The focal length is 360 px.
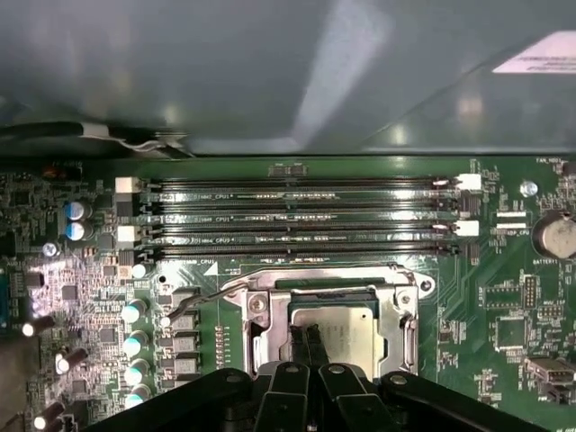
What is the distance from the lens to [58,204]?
16.5 cm

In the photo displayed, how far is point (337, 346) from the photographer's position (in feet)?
0.549

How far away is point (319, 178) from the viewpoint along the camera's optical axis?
169 mm

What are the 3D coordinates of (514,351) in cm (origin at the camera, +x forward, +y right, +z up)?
(18.1, 11.7, -6.6)

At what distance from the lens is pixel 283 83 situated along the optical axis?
0.086m

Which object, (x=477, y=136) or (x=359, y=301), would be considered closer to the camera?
(x=477, y=136)

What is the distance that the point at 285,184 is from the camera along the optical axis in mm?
169

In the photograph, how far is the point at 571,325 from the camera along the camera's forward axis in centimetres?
18.2

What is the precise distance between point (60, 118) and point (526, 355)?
231mm

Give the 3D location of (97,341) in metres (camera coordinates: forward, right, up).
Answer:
(0.169, -0.090, -0.057)

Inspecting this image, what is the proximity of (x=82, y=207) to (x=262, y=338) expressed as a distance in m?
0.101

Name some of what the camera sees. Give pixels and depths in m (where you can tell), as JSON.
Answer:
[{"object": "thin wire lever", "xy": [193, 301]}, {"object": "green board", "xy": [505, 296], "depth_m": 0.179}, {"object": "cpu", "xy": [350, 335], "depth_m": 0.167}, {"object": "socket", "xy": [269, 315], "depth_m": 0.168}]

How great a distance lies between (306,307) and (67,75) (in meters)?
0.128

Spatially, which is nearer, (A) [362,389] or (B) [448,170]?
(A) [362,389]

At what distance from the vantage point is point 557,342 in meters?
0.182

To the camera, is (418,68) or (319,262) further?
(319,262)

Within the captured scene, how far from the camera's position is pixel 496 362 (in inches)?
7.12

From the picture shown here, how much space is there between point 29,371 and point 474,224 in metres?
0.215
